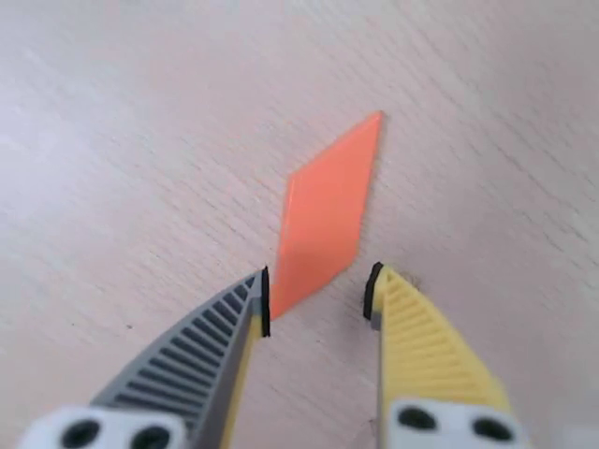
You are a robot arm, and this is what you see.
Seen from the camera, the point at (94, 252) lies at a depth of 136 mm.
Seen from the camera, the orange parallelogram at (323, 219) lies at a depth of 136 mm.
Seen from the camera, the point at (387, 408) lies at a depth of 77 mm.
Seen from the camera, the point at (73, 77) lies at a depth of 127 mm.
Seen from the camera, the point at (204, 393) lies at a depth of 82 mm.
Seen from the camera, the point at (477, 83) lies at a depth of 136 mm.
